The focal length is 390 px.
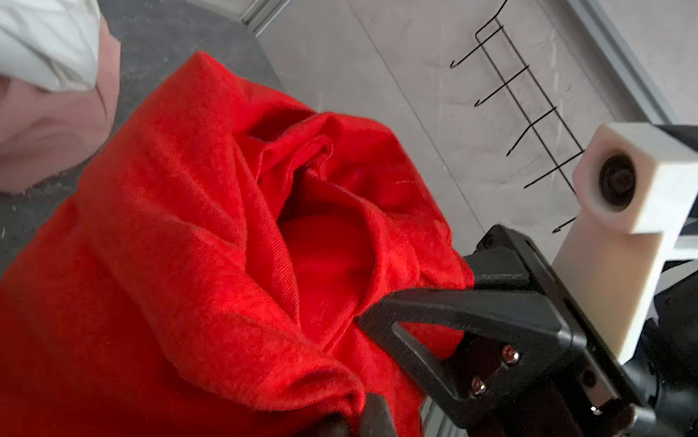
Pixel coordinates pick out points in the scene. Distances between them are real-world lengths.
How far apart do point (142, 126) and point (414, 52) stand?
651 mm

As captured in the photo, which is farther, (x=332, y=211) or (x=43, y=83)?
(x=43, y=83)

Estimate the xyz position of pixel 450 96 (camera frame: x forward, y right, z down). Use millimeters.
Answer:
(679, 178, -201)

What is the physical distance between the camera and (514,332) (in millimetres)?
156

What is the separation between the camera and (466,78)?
661 millimetres

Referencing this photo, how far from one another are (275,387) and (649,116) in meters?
0.653

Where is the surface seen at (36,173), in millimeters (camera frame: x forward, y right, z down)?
(313, -244, -34)

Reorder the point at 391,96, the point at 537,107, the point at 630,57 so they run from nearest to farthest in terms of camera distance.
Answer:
the point at 630,57
the point at 537,107
the point at 391,96

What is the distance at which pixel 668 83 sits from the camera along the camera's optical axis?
54.6cm

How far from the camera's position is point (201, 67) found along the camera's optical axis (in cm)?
14.0

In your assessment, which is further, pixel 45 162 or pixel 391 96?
pixel 391 96

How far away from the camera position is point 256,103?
0.151m

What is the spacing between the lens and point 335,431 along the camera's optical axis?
80mm

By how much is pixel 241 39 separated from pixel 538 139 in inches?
21.42

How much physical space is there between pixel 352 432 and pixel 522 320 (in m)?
0.097

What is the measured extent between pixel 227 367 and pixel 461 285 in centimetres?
10.7

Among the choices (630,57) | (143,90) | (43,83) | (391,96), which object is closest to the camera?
(43,83)

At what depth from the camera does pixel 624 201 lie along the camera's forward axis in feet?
0.468

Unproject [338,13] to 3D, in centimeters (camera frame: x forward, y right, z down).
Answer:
(74.8, -1.9, -37.2)

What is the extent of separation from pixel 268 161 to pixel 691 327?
206 millimetres

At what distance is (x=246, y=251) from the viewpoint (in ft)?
0.368

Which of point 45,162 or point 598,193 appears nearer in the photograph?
point 598,193

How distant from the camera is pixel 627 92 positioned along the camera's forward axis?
21.77 inches
